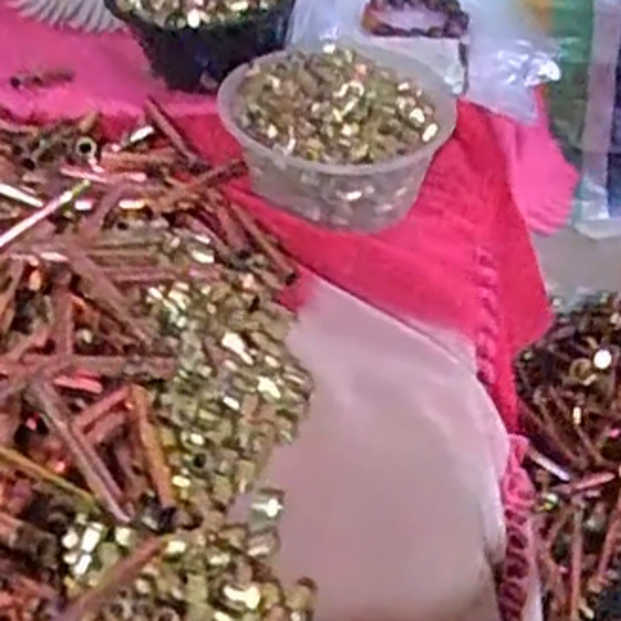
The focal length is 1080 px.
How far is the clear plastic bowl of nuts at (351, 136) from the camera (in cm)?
77.6
